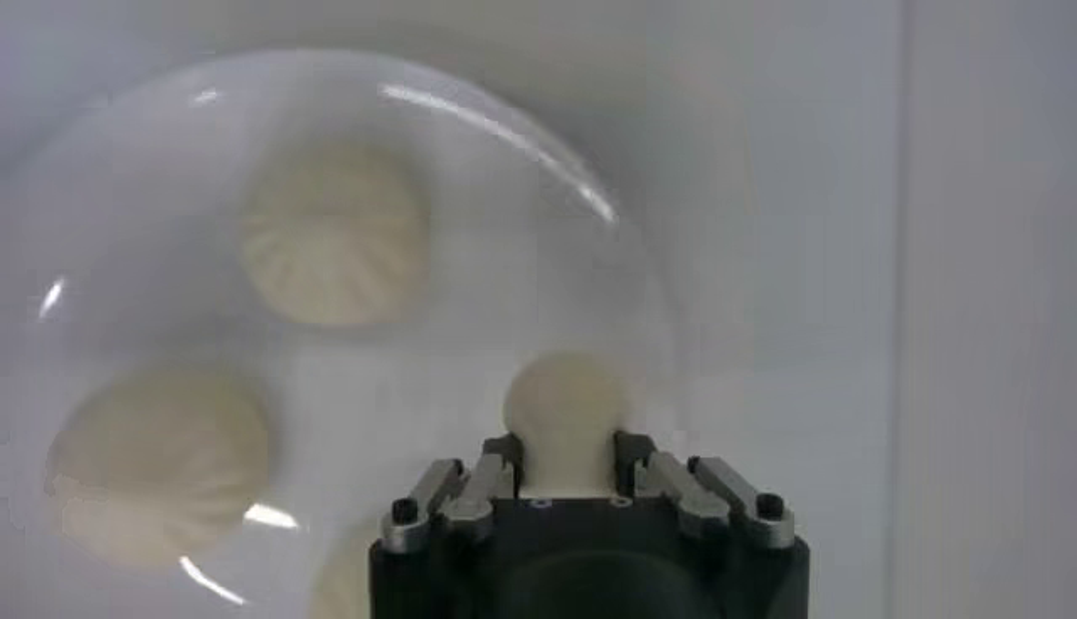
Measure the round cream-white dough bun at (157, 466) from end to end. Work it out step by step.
Physical size ≈ 8.1 cm
Endpoints: (157, 369), (157, 566)
Apparent size = 566 − 369 = 197 px
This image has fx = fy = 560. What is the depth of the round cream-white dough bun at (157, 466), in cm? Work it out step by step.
Distance from the camera = focal length × physical size / apparent size = 560 × 8.1 / 197 = 23.0 cm
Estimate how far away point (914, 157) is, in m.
0.33
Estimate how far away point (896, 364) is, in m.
0.34
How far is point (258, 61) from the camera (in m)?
0.23
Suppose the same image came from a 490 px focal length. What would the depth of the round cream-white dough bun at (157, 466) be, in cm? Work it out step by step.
Distance from the camera = focal length × physical size / apparent size = 490 × 8.1 / 197 = 20.1 cm
